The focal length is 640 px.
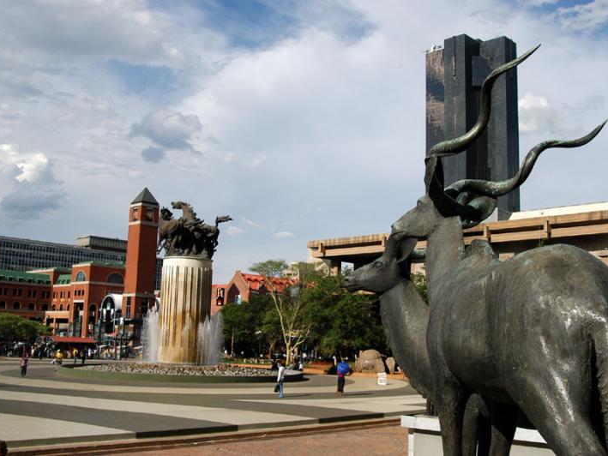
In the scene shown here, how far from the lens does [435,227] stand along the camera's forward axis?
518 cm

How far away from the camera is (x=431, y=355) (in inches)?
179

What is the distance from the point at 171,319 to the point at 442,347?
27.4 meters

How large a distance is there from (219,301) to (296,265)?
2741cm

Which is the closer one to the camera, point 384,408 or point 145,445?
point 145,445

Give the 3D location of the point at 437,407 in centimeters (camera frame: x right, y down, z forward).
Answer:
(97, 130, 463)

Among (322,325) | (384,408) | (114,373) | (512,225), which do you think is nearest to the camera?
(384,408)

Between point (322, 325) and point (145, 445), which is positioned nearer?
point (145, 445)

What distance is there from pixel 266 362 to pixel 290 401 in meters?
37.9

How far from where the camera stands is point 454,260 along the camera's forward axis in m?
4.98

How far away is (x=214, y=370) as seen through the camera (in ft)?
104

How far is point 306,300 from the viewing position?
5219cm

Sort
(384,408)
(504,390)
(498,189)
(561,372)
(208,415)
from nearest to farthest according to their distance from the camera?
(561,372) → (504,390) → (498,189) → (208,415) → (384,408)

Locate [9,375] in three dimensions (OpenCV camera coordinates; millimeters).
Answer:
(-15119, 7562, 32883)

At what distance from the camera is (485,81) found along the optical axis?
434cm

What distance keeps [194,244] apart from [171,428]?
60.8ft

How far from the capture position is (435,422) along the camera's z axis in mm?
8390

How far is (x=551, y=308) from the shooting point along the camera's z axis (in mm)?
3349

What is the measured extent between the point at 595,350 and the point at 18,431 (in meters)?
12.3

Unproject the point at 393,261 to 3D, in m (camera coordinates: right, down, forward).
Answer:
(0.77, 0.29, 5.50)

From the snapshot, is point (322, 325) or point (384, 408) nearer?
point (384, 408)

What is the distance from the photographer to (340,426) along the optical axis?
15996 millimetres

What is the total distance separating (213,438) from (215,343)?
19.4 meters
